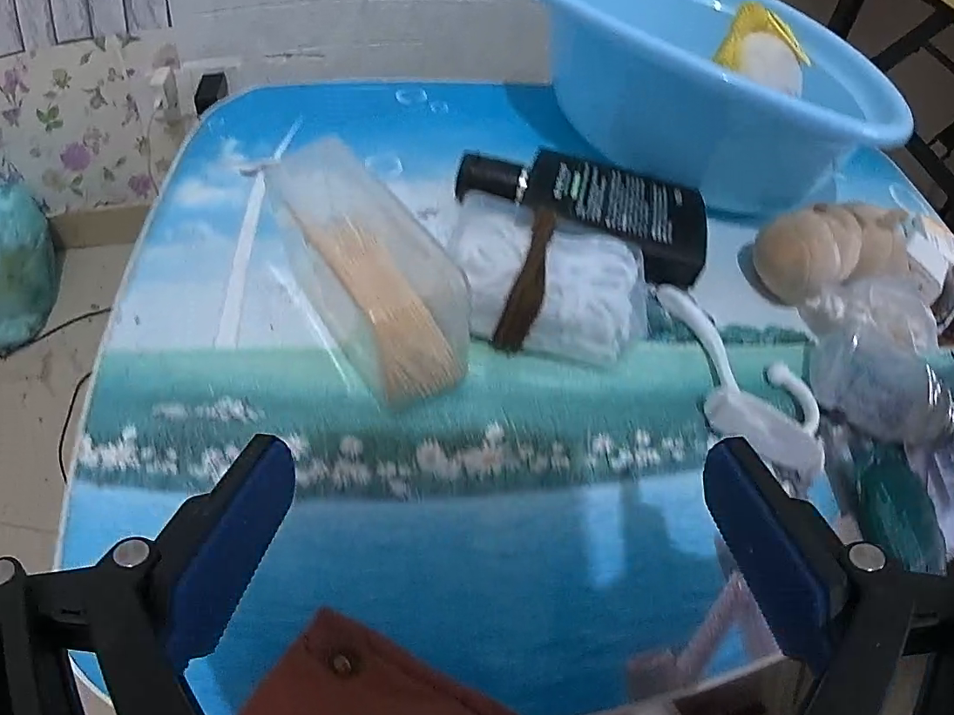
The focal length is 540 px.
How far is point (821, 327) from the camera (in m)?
0.231
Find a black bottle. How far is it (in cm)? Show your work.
Location: (659, 217)
Opposite edges: (457, 175), (705, 245)
Size in the image = √((705 - 457)² + (245 - 175)²) = 258 px
Actual size ≈ 11.9 cm
Depth = focal length · actual size / size in the image = 540 · 11.9 / 258 = 24.9 cm
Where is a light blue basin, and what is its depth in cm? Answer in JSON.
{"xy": [776, 154], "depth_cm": 23.1}
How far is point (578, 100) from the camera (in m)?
0.280
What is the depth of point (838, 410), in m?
0.204
